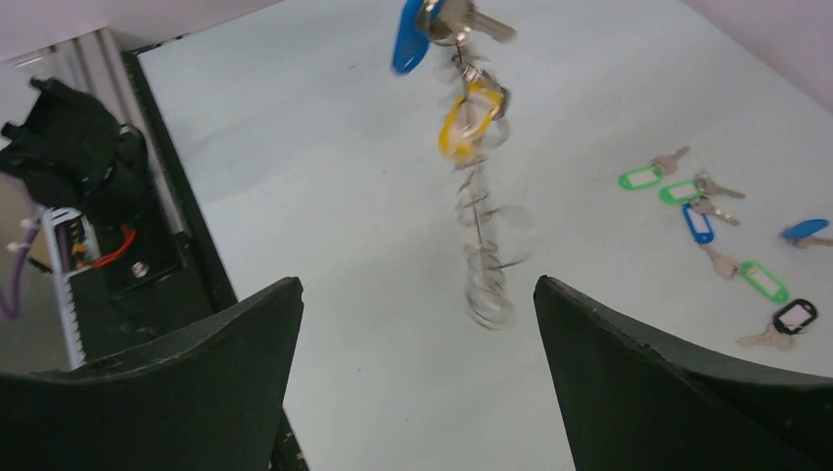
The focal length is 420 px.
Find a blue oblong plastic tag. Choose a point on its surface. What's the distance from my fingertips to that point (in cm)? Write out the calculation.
Where the fingertips would meet: pixel (418, 285), depth ≈ 14.9 cm
Blue oblong plastic tag: pixel (698, 223), depth ≈ 44.2 cm
Ahead = object depth − fingertip depth = 44.2 − 14.9 = 29.3 cm
Right of the fingertips ≈ 29.5 cm
Down from the fingertips ≈ -3.2 cm
Straight-line distance = √(ahead² + right² + down²) = √(29.3² + 29.5² + (-3.2)²) = 41.7 cm
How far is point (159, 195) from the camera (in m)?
0.459
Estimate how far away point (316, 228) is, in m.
0.447
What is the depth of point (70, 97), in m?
0.340
